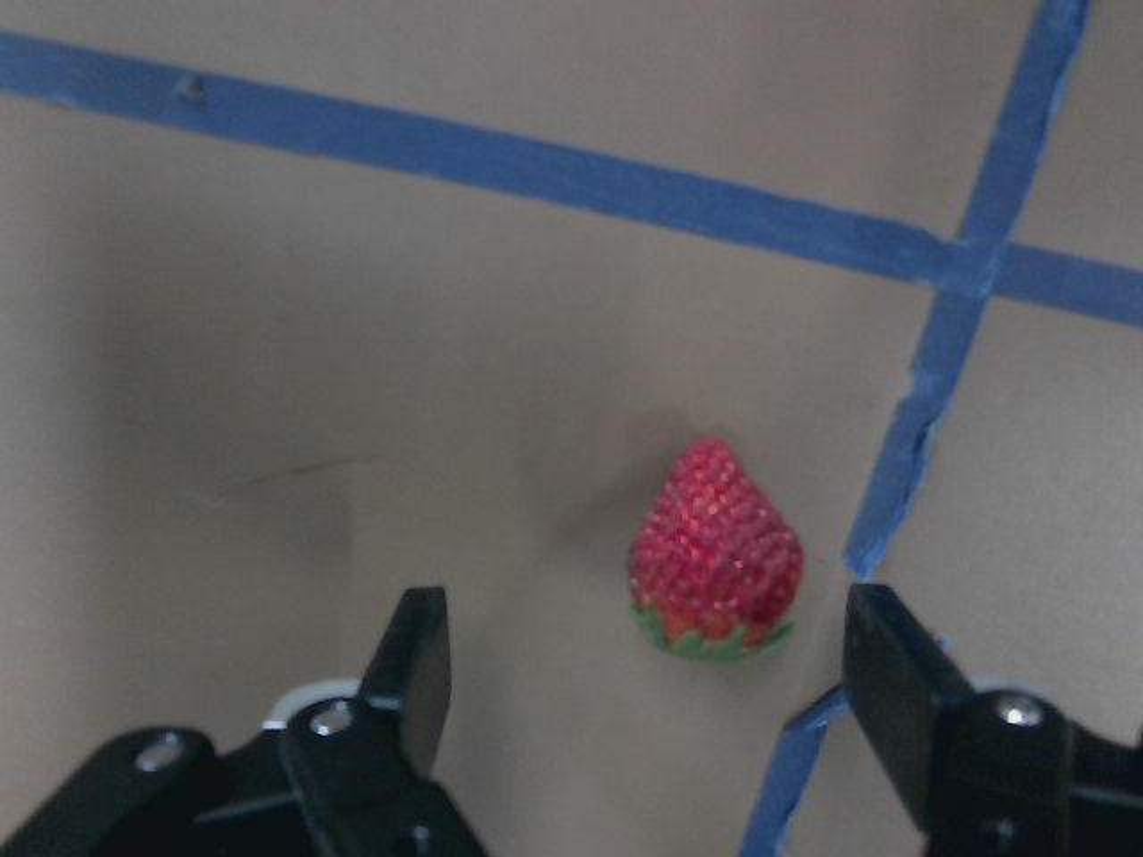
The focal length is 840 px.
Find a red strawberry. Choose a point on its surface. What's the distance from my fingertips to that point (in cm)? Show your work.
Where the fingertips would meet: at (646, 628), depth ≈ 15.9 cm
Red strawberry: at (717, 554), depth ≈ 13.7 cm
Ahead = object depth − fingertip depth = 13.7 − 15.9 = -2.2 cm
Right of the fingertips ≈ 1.0 cm
Down from the fingertips ≈ -1.8 cm
Distance = √(ahead² + right² + down²) = √((-2.2)² + 1.0² + (-1.8)²) = 3.0 cm
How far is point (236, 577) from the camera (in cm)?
16.3
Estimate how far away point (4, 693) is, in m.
0.17
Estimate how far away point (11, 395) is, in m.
0.15
